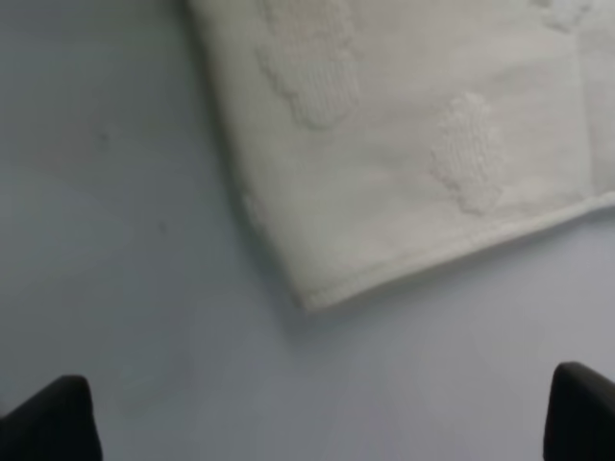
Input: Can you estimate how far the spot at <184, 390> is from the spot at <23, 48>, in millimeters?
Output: about 119 mm
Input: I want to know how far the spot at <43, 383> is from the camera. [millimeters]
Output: about 190 mm
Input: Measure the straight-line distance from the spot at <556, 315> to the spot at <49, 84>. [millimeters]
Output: about 188 mm
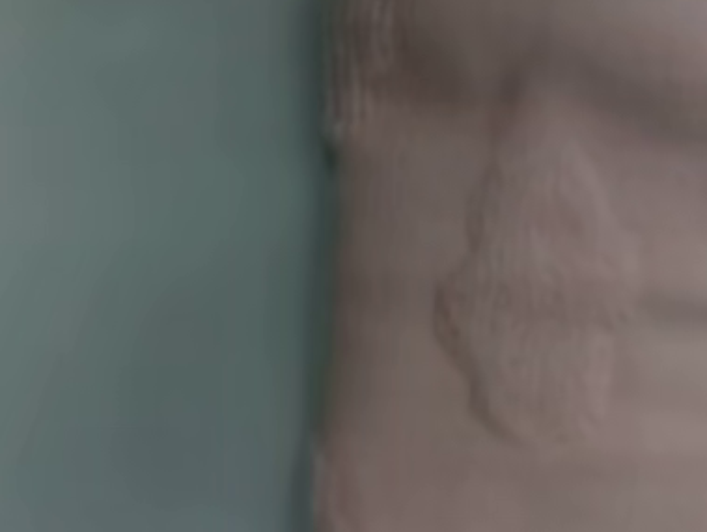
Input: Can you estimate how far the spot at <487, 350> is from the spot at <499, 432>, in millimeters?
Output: about 14 mm
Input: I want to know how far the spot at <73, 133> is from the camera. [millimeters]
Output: about 191 mm
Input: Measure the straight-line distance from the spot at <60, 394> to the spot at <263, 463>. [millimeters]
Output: about 38 mm
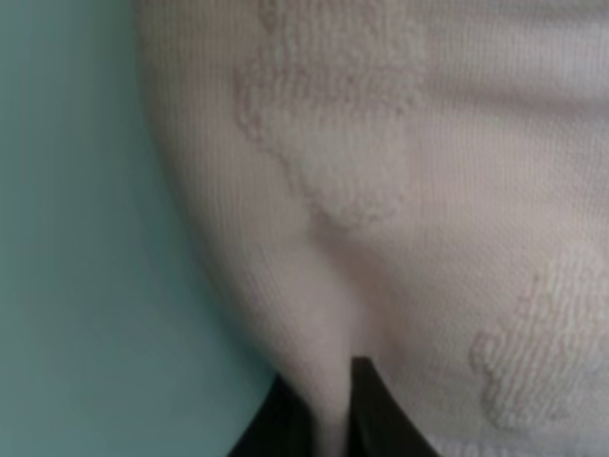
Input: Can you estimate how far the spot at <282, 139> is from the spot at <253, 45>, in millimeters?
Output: about 17 mm
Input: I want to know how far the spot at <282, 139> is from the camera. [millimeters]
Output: about 100 mm
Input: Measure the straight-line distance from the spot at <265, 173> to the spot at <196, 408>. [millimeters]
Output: about 55 mm
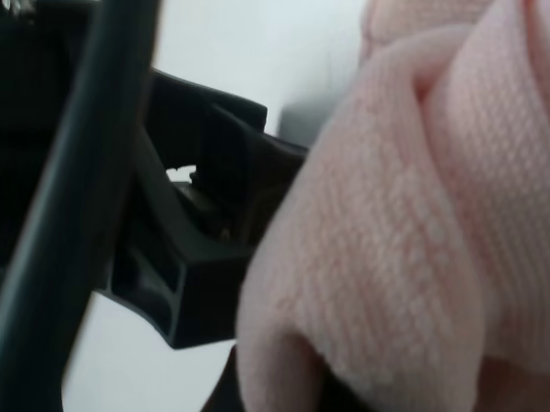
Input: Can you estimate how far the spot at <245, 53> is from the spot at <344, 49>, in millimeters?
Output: about 72 mm
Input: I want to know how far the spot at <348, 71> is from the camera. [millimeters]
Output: about 215 mm
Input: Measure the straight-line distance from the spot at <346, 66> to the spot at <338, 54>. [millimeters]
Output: about 6 mm
